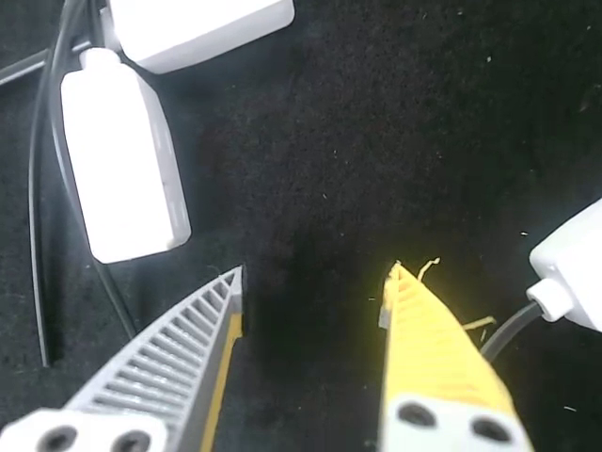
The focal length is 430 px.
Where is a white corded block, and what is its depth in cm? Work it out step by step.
Position in the image: (121, 180)
Opposite edges: (94, 48), (146, 255)
Size in pixels = √((146 - 94)² + (255 - 48)²) = 213 px
Actual size ≈ 5.9 cm
Depth = focal length × actual size / size in pixels = 430 × 5.9 / 213 = 11.9 cm
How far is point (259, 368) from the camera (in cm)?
13.9
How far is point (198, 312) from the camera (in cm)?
9.9
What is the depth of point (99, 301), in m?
0.139
